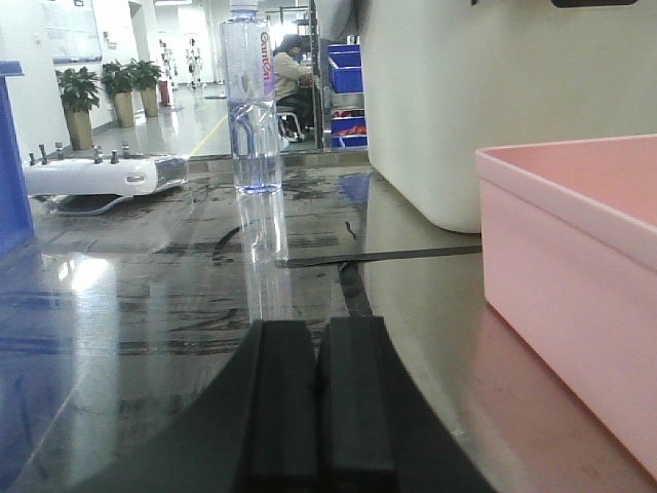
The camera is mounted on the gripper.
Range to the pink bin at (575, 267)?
0.235m
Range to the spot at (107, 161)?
0.560m
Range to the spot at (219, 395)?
0.082m
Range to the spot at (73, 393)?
0.260m
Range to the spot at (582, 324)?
0.236m
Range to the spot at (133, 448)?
0.222m
